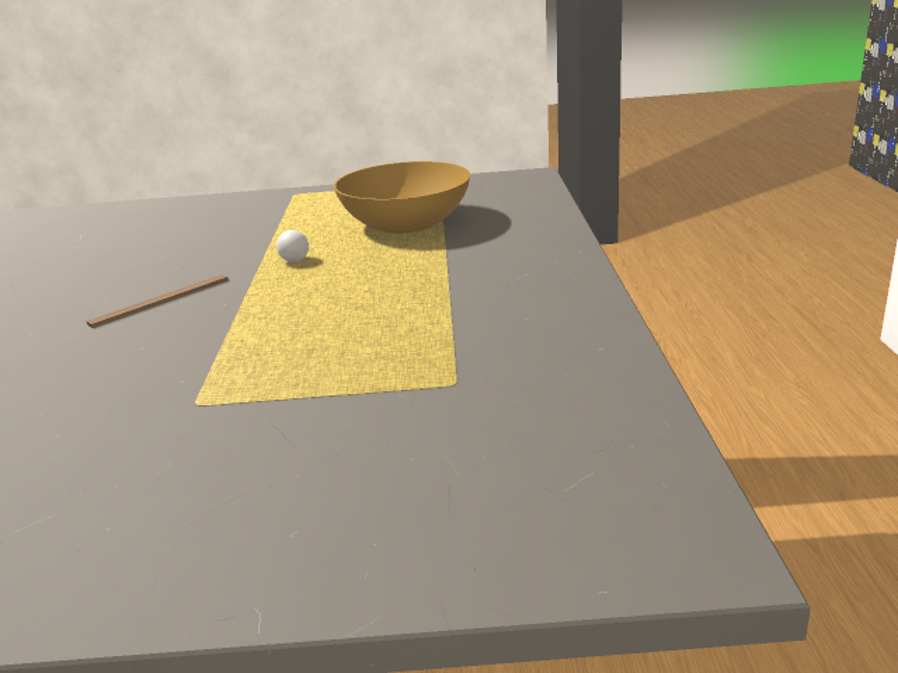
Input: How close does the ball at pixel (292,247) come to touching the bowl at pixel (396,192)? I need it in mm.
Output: 77 millimeters
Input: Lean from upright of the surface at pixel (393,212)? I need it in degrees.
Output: 26 degrees
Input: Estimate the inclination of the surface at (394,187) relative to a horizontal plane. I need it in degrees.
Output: 55 degrees
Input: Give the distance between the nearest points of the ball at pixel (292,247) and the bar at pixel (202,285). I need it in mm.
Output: 69 millimeters
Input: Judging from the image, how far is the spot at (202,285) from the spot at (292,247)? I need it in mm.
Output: 116 millimeters
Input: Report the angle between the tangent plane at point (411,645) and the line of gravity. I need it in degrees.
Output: 1 degree
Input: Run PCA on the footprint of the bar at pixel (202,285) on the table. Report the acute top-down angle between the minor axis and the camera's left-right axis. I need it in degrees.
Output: 48 degrees
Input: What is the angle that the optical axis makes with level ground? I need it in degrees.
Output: 26 degrees
